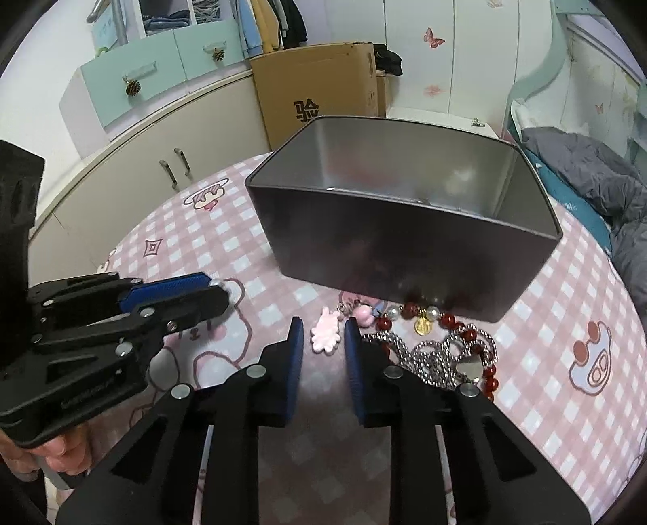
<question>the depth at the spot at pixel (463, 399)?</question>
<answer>It's 6.0 cm away.</answer>
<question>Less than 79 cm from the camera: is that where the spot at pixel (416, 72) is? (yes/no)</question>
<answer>No</answer>
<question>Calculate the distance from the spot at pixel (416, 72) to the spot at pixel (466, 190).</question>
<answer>I'd say 147.4 cm.</answer>
